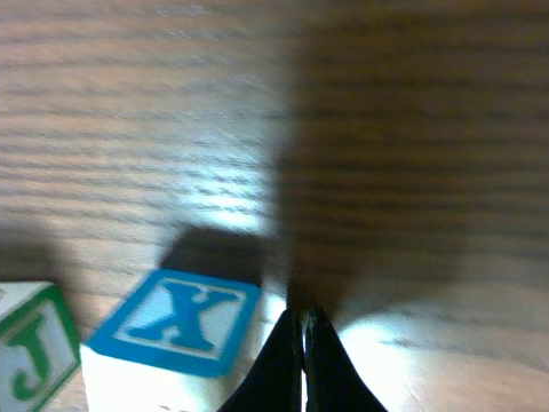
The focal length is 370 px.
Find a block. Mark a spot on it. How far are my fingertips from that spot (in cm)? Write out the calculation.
Where the fingertips would meet: at (296, 340), depth ≈ 9.5 cm
Block: at (159, 353), depth ≈ 7.5 cm
Ahead = object depth − fingertip depth = 7.5 − 9.5 = -2.0 cm
Right of the fingertips ≈ -2.8 cm
Down from the fingertips ≈ -0.5 cm
Distance = √(ahead² + right² + down²) = √((-2.0)² + (-2.8)² + (-0.5)²) = 3.5 cm
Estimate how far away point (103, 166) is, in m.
0.090
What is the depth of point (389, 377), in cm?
9.9
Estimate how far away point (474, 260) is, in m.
0.083
